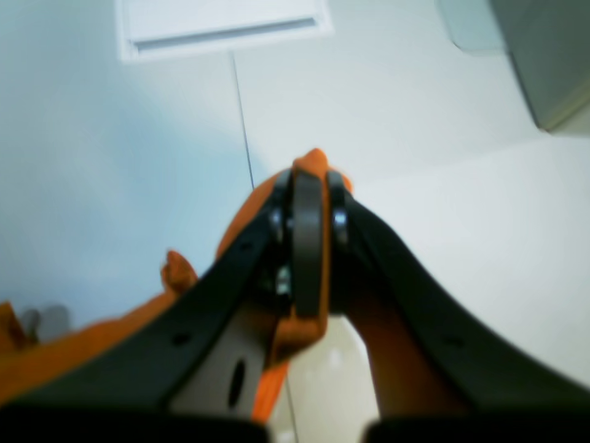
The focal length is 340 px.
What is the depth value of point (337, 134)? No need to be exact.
Approx. 13 in

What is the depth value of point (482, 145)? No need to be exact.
Approx. 13 in

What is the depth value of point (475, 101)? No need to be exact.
Approx. 13 in

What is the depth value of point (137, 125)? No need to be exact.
Approx. 13 in

